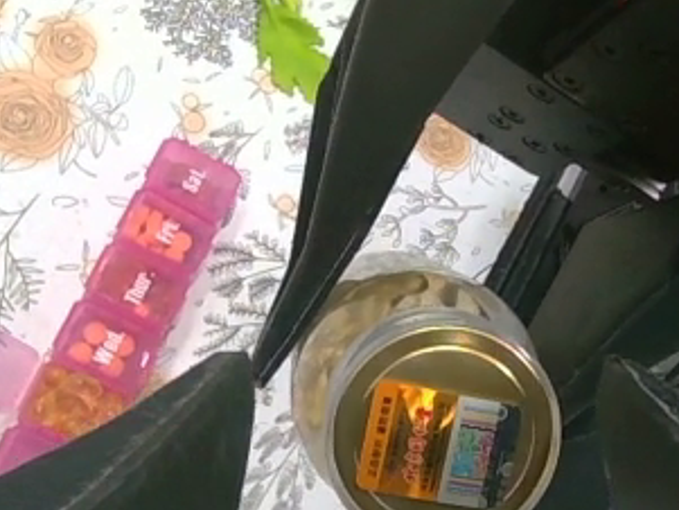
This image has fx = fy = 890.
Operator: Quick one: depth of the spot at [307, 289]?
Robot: approximately 18.3 cm
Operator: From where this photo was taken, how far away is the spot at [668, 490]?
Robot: approximately 9.6 cm
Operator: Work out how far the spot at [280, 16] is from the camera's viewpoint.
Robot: approximately 47.7 cm
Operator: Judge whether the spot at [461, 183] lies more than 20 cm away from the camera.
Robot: yes
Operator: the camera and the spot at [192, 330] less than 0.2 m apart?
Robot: no
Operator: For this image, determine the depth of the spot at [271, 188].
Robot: approximately 45.4 cm
